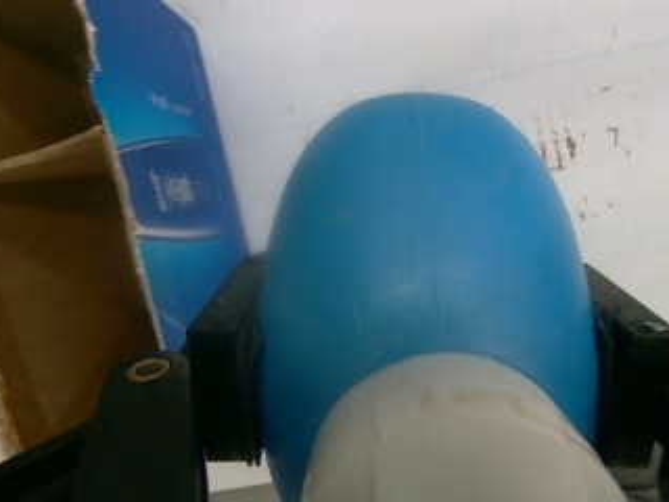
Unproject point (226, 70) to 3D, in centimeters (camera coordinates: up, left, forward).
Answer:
(13.9, 8.2, 35.3)

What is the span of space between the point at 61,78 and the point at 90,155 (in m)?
0.147

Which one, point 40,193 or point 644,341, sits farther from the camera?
point 40,193

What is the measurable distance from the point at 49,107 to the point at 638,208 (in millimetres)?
439

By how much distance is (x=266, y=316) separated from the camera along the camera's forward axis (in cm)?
8.1

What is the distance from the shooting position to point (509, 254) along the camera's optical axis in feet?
0.241

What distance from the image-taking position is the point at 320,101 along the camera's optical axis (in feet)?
1.149

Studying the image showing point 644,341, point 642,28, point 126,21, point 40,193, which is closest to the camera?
point 644,341

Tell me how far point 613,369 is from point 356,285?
0.047 metres

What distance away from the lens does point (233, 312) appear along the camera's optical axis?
80 millimetres

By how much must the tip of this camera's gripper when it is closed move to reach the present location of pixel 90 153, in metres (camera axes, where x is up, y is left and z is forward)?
(0.056, 0.137, 0.118)

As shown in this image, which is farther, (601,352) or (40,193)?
(40,193)

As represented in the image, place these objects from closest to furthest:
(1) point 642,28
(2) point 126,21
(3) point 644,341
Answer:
1. (3) point 644,341
2. (2) point 126,21
3. (1) point 642,28

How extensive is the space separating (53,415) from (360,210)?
27.2 cm

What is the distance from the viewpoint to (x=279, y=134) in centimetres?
35.8

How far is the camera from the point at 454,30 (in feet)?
1.090

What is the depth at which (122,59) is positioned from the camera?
0.748 ft

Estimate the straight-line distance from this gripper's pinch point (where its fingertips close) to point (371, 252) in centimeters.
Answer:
4.1

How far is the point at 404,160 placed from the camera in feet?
0.265

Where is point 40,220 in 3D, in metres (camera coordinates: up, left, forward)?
(0.019, 0.179, 0.287)

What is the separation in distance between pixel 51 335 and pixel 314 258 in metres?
0.265

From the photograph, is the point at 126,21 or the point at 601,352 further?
the point at 126,21

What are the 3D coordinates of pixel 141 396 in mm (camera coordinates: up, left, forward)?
(-20, 27, 64)

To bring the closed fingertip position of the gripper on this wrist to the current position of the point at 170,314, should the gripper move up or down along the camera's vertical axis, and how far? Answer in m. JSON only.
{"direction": "down", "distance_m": 0.024}

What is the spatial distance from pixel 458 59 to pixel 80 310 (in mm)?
319

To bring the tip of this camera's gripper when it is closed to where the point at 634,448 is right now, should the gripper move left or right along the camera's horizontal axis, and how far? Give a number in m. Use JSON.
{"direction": "right", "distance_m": 0.036}

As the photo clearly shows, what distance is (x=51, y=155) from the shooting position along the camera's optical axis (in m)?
0.208
